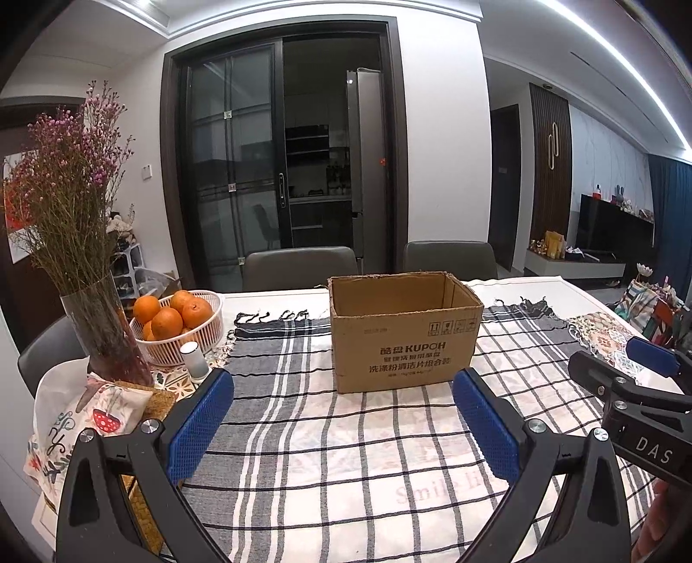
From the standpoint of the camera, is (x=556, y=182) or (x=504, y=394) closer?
(x=504, y=394)

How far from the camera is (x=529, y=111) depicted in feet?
5.994

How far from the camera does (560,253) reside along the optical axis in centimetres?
209.7

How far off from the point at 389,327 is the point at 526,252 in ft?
9.621

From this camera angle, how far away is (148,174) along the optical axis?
1.316 meters

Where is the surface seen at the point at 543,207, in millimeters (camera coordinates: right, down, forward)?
(2221, -968, 2214)

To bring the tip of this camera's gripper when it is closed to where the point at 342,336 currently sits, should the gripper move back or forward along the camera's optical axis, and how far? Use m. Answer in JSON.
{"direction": "forward", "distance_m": 0.240}

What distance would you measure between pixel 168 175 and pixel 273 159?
0.736m

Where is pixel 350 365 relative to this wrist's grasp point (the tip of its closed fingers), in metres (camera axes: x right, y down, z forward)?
(0.012, 0.073, 0.264)

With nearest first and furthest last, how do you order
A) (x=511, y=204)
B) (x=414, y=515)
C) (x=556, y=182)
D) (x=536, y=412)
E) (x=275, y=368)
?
1. (x=414, y=515)
2. (x=536, y=412)
3. (x=275, y=368)
4. (x=556, y=182)
5. (x=511, y=204)

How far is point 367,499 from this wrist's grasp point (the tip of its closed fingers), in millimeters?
247

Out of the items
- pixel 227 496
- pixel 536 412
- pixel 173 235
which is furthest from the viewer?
pixel 173 235

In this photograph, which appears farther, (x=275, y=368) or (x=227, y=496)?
(x=275, y=368)

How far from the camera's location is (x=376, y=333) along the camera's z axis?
0.370 m

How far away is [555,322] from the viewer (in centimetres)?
54.8

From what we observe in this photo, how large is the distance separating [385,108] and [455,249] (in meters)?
1.191

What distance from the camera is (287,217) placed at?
162.2 centimetres

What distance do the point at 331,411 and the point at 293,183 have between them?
3.660 meters

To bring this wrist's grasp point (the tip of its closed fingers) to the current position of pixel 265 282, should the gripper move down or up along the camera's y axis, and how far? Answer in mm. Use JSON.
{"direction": "up", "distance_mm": 75}

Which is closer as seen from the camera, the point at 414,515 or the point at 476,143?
the point at 414,515

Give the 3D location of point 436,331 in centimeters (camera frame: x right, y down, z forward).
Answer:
(13.8, 5.5, 37.5)

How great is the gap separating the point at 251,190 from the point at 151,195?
0.741m

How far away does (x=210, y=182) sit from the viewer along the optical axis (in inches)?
59.04

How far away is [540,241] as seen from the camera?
2.318m

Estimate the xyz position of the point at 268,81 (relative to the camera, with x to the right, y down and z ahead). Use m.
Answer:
(-0.471, -1.344, 1.228)

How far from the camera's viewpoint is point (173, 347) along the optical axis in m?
0.462

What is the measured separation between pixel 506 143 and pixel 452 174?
78.97 inches
